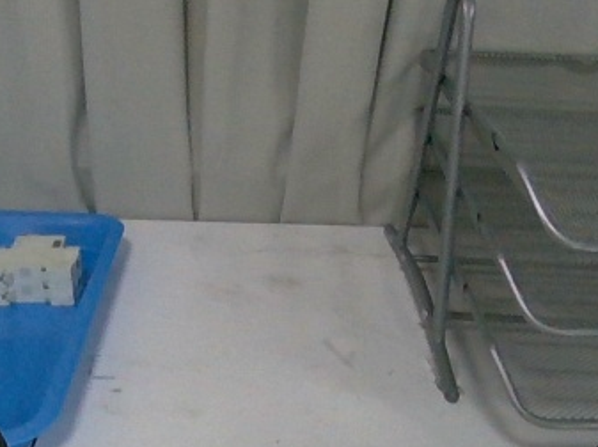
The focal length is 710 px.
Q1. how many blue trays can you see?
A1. Just one

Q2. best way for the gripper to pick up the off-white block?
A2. Grip opposite sides, lift straight up

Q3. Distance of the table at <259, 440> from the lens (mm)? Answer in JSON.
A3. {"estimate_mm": 468}

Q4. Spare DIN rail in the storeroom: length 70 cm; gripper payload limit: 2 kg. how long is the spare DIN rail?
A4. The spare DIN rail is 70 cm long.

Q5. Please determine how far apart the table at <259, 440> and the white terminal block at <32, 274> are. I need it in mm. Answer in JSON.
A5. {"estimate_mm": 252}

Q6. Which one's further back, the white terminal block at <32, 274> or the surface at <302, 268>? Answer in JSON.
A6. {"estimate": "surface at <302, 268>"}

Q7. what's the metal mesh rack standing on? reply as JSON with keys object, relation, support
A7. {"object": "metal mesh rack", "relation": "on", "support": "white tabletop"}

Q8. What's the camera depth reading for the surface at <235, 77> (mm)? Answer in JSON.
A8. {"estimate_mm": 680}

